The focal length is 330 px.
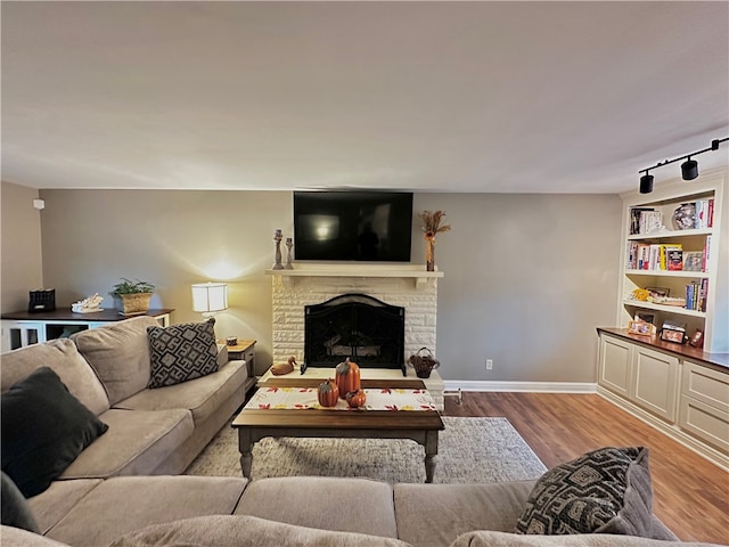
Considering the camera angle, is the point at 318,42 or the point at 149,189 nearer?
the point at 318,42

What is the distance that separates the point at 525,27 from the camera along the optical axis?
3.48ft

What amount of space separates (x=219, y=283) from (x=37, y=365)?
2.05m

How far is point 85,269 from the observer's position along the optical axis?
383cm

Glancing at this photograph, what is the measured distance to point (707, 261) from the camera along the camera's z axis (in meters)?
2.80

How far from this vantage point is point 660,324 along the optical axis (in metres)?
3.52

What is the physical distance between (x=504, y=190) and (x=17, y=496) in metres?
4.01

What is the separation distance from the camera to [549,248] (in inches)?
149

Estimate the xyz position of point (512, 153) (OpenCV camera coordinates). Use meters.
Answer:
(1.03, -0.84, 2.33)

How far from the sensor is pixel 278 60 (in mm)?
1256

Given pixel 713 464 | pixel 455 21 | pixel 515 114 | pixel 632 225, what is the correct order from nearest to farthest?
1. pixel 455 21
2. pixel 515 114
3. pixel 713 464
4. pixel 632 225

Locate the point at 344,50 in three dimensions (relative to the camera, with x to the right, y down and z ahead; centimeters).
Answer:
(-7, -80, 119)

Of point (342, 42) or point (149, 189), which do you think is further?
point (149, 189)

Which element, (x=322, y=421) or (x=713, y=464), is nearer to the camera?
(x=322, y=421)

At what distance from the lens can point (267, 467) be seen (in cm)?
234

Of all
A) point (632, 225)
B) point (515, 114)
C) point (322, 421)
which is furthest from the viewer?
point (632, 225)

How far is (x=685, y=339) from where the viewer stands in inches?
121

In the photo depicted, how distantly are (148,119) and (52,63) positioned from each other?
0.52 m

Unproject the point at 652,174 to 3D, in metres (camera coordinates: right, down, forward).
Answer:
(2.48, -0.85, 2.88)

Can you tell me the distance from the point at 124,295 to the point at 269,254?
1532mm

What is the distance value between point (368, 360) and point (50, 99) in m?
3.17

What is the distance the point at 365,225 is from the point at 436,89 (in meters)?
2.23

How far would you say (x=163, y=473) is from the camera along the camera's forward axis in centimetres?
194
